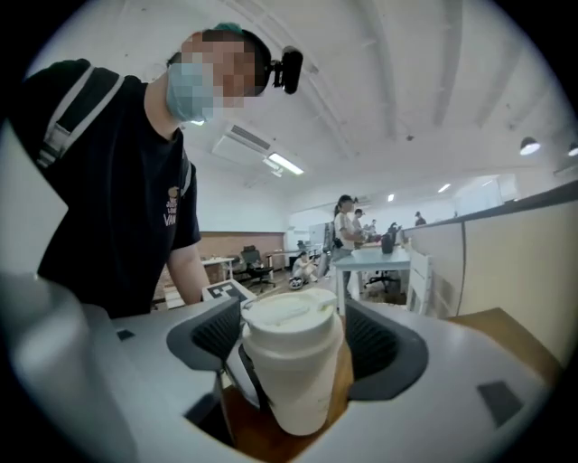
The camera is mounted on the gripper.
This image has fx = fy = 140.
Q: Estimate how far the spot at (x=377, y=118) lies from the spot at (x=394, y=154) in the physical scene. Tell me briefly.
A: They're about 1.12 m apart.
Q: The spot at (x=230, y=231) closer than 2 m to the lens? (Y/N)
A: N
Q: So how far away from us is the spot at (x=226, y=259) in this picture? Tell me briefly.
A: 3.19 m.
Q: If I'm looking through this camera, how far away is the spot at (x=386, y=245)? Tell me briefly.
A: Its depth is about 1.34 m.
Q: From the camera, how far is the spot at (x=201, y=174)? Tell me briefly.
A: About 3.12 m from the camera.
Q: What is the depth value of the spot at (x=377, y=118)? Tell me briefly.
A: I'd estimate 2.28 m.
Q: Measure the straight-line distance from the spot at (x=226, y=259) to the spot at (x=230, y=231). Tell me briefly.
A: My estimate is 0.89 m.
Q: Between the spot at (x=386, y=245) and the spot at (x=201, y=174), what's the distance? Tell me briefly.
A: About 4.25 m.
